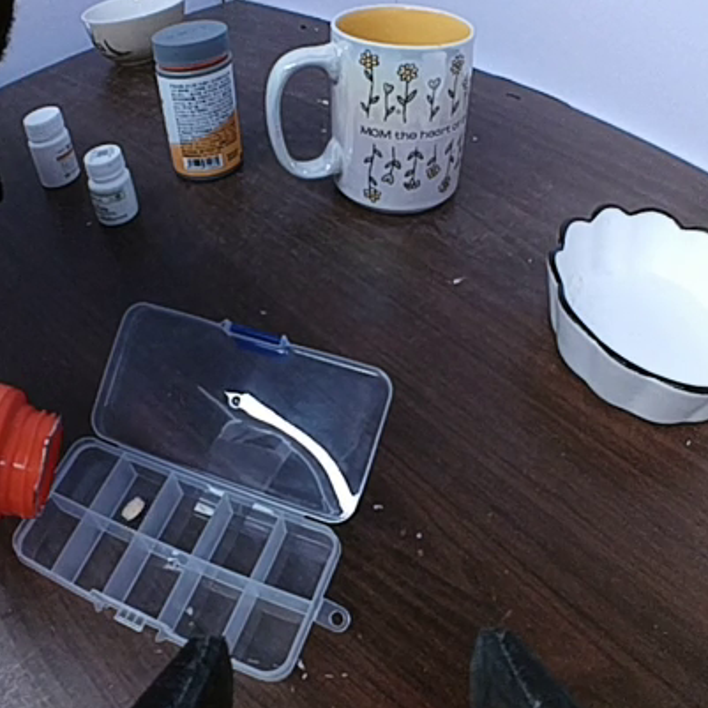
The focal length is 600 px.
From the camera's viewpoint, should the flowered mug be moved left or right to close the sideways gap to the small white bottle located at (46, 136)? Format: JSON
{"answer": "left"}
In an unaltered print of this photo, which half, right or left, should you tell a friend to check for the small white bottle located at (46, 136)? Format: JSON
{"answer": "left"}
